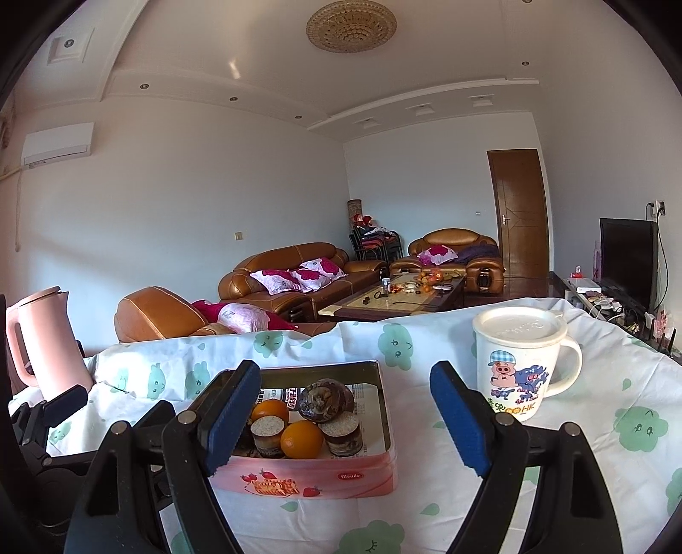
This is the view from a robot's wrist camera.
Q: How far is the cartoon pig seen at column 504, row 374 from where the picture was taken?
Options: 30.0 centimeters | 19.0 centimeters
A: 19.0 centimeters
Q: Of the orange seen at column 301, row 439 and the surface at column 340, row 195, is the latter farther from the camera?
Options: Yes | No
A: Yes
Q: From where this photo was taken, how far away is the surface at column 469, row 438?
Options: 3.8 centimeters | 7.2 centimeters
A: 7.2 centimeters
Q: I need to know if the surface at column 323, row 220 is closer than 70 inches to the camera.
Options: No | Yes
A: No
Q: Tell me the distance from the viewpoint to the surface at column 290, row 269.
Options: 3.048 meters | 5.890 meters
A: 3.048 meters
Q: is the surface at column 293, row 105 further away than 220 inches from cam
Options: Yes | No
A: No
